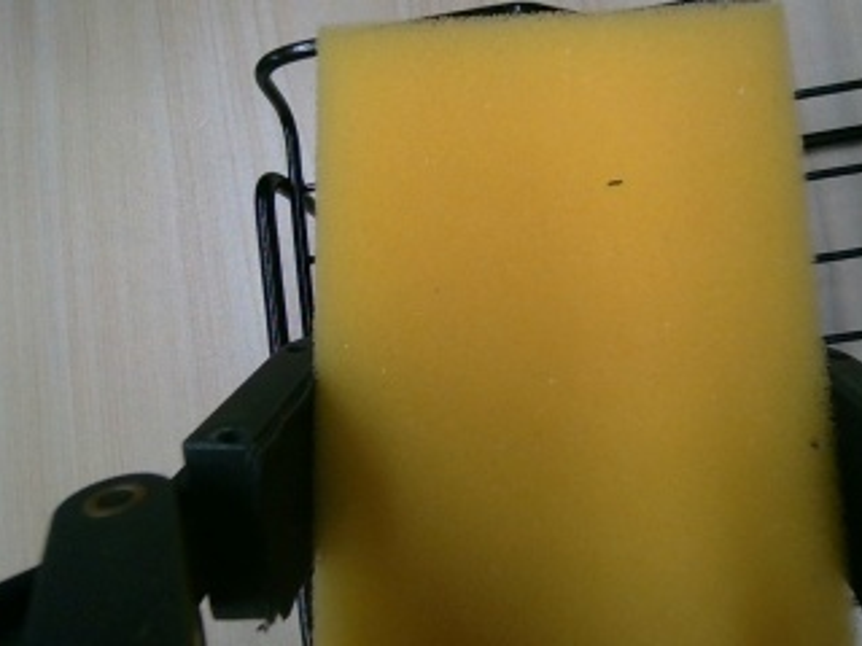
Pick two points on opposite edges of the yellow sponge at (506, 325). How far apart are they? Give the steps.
True span ≈ 6.6 cm
Opposite edges: (316, 325), (814, 325)
Apparent span = 814 - 316 = 498 px
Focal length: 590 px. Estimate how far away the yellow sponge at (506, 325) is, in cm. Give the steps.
Depth = focal length · true span / apparent span = 590 · 6.6 / 498 = 7.8 cm
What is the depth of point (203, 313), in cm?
17.5
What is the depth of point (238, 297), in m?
0.174
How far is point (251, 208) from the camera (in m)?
0.176
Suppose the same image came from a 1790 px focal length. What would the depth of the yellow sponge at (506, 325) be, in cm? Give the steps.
Depth = focal length · true span / apparent span = 1790 · 6.6 / 498 = 23.7 cm
